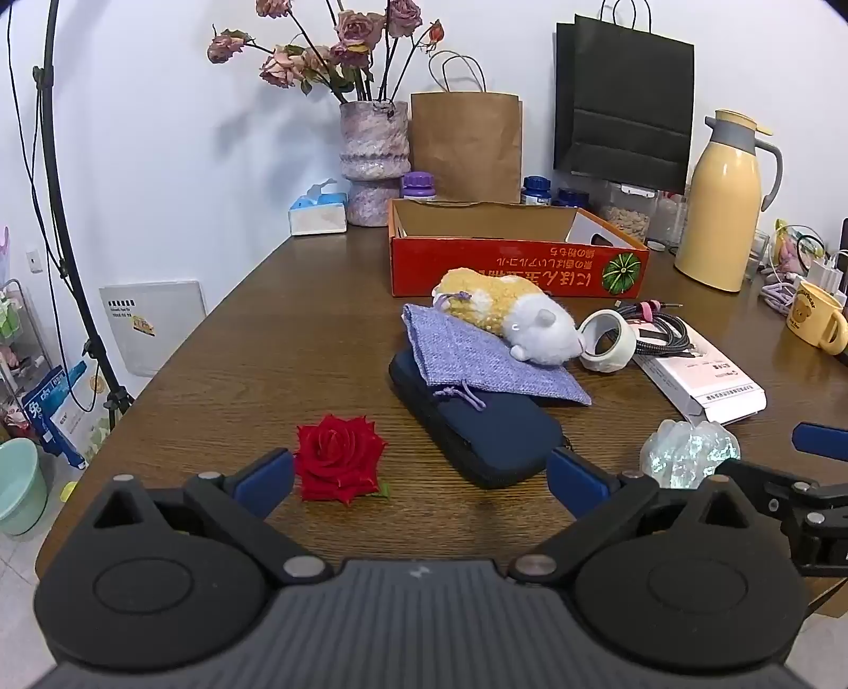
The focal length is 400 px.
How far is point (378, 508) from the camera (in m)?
0.219
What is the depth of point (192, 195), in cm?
78.5
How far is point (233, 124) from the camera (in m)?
0.698
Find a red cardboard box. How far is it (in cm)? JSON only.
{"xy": [570, 252], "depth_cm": 42.8}
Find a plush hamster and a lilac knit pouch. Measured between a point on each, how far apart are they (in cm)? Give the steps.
Plush hamster: pixel (508, 307), depth ≈ 32.7 cm
Lilac knit pouch: pixel (455, 352), depth ≈ 26.8 cm
Gap in the image plane ≈ 6.3 cm
Depth gap = 32.7 − 26.8 = 5.9 cm
Total distance = √(gap in the image plane² + depth gap²) = √(6.3² + 5.9²) = 8.6 cm
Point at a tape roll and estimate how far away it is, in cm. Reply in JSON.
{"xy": [602, 321], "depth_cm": 33.0}
